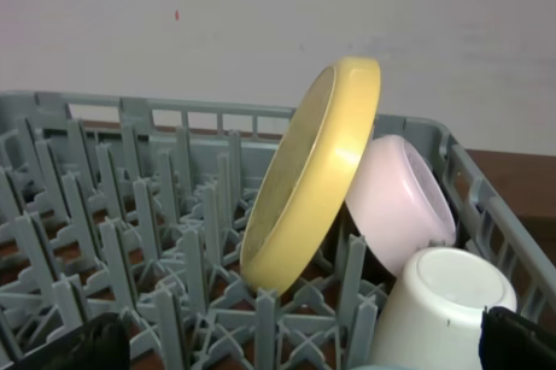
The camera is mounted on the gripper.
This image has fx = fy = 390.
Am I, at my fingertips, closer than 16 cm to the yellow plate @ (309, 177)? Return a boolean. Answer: true
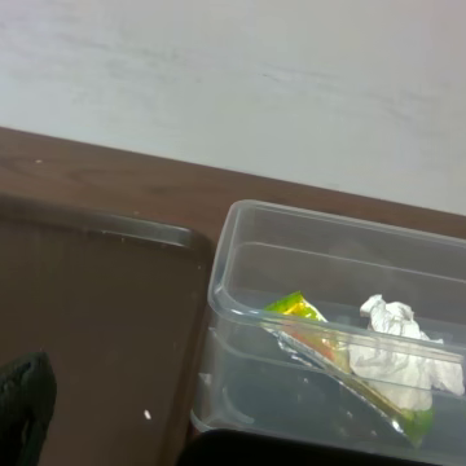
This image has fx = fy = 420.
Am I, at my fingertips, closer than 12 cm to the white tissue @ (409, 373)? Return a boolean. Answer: false
